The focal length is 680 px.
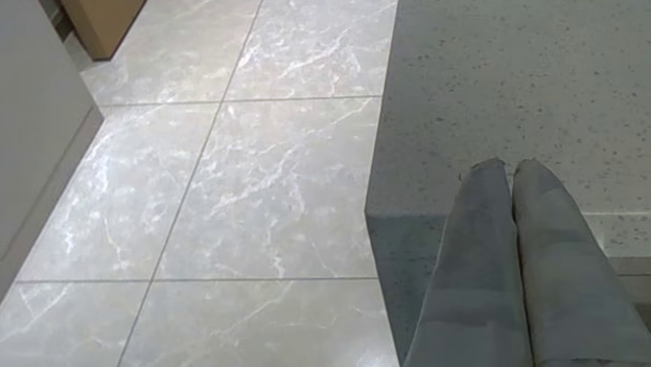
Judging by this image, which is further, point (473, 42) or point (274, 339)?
point (274, 339)

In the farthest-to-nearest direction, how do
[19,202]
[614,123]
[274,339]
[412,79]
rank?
[19,202] > [274,339] > [412,79] > [614,123]

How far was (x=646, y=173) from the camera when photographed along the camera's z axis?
0.375 metres

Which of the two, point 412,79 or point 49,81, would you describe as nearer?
point 412,79

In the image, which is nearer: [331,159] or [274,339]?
[274,339]

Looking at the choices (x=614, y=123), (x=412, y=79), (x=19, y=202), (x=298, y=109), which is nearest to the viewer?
(x=614, y=123)

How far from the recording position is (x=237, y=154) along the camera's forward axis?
1.864 m

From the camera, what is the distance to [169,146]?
6.364ft

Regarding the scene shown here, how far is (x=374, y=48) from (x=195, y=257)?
0.892 meters

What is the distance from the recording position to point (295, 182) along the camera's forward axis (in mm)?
1735

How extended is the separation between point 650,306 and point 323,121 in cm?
98.7

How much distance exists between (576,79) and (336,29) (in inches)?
73.18

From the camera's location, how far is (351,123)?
1.870 meters

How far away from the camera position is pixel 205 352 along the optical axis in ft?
4.630

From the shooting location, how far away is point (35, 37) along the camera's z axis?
5.841ft

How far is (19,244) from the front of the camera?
168.3 centimetres

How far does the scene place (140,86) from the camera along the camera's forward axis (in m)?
2.189

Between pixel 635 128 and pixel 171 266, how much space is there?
133.2 cm

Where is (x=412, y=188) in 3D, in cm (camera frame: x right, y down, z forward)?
(5.2, 0.3, 40.0)

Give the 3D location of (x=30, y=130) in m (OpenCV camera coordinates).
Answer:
(-0.668, -0.120, 1.743)

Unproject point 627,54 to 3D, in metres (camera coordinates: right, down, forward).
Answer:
(0.210, -0.091, 0.455)

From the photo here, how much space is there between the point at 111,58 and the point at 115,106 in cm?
28.1

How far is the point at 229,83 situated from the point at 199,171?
1.285 ft
